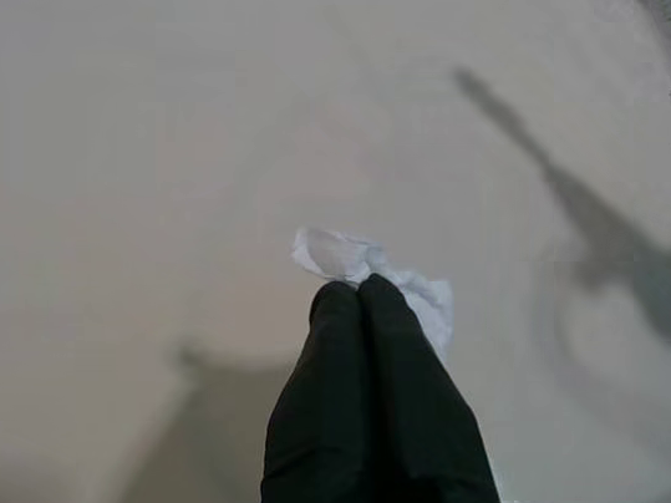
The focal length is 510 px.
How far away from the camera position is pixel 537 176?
285 millimetres

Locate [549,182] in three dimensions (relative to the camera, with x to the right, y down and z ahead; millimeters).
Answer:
(119, -39, 285)

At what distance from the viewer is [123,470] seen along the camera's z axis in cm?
14.0

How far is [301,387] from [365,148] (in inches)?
7.79

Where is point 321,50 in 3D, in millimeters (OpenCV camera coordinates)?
(-8, -117, 292)

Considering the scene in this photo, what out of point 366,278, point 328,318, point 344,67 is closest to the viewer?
point 328,318

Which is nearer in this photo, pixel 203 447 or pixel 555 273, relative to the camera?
pixel 203 447

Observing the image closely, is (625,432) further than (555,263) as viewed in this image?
No

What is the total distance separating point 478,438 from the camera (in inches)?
2.66

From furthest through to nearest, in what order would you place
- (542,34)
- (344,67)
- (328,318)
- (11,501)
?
1. (542,34)
2. (344,67)
3. (11,501)
4. (328,318)

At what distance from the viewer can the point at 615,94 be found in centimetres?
38.1

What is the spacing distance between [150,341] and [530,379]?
14.5cm

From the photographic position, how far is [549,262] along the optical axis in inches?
9.73

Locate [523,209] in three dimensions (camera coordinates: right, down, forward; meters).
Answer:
(0.097, -0.022, 0.264)

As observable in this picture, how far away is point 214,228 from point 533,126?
0.218 metres

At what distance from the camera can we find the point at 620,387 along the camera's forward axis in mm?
216

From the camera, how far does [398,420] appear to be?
6.5cm

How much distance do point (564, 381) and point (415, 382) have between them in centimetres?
16.5

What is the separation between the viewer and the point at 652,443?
206 mm

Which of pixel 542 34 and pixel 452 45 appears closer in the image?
pixel 452 45

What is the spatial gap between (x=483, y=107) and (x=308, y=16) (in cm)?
12.2

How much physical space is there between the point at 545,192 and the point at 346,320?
23.2 cm

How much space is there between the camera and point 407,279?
0.117m
